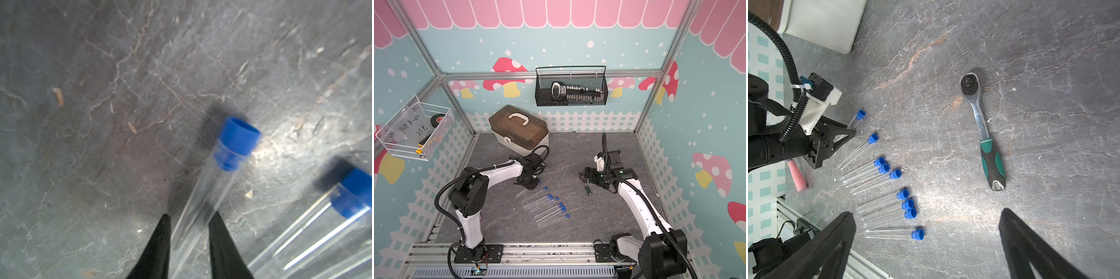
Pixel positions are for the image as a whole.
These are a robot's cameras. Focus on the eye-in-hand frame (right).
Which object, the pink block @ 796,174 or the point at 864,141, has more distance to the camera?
The pink block @ 796,174 is deeper.
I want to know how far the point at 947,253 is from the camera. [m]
0.263 m.
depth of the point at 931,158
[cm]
The camera is 26.8 cm from the point at 931,158.
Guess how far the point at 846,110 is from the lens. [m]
0.372 m from the camera.
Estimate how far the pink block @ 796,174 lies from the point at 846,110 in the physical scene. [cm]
Estimated: 29.3 cm.
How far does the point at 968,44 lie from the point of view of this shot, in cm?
23.0 cm, roughly.
